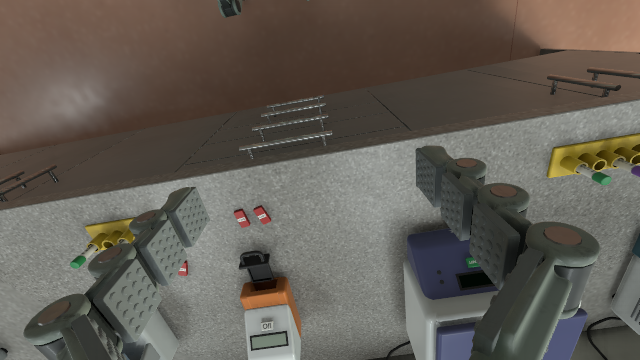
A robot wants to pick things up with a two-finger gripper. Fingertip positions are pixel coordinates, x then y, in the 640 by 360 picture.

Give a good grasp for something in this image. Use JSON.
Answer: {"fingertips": [[238, 257], [274, 252]]}

